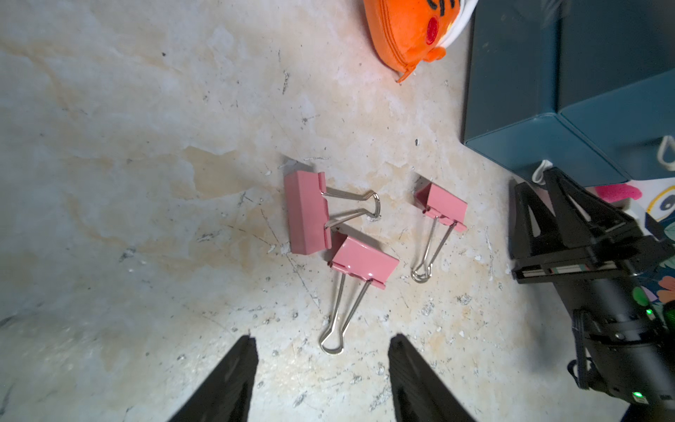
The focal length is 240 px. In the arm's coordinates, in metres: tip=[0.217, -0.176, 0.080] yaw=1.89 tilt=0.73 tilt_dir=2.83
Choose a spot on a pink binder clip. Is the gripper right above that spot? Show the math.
Pink binder clip: pixel (359, 261)
Going straight down, the gripper lands at: (278, 302)
Offset right in the picture: about 0.056 m
Offset up in the picture: about 0.024 m
Picture right, in the arm's axes = (cos(yaw), sin(yaw)) = (cos(1.89), sin(1.89)) = (-0.314, 0.949)
Picture up, in the arm's axes = (-sin(yaw), cos(yaw)) = (-0.949, -0.314)
Move = offset right * picture right + offset up * picture up = 0.056 * (-0.314, 0.949) + 0.024 * (-0.949, -0.314) = (-0.040, 0.046) m
New position = tip + move = (0.217, -0.176) + (-0.040, 0.046) = (0.177, -0.130) m
Distance to move = sqrt((-0.040)^2 + 0.046^2) = 0.061 m
Lined up (within 0.02 m)? 0.061 >= 0.02, so no
